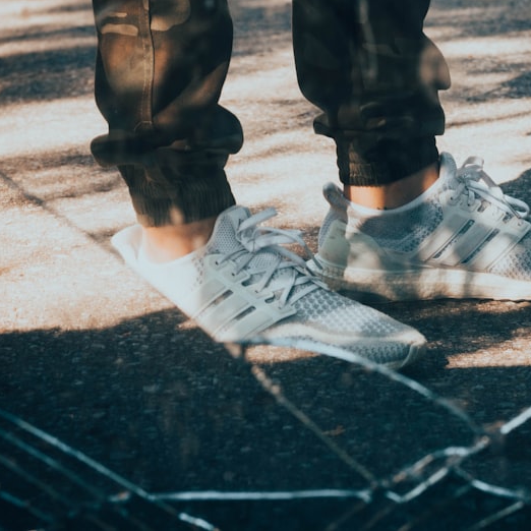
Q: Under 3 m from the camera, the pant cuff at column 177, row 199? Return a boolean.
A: True
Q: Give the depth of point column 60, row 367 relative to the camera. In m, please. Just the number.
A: 1.353
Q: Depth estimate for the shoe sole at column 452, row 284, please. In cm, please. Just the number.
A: 147.8
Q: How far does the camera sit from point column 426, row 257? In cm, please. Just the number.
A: 146.6
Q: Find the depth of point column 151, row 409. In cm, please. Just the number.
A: 128.4
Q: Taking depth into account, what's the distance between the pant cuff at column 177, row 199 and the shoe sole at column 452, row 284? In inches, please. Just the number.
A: 11.6
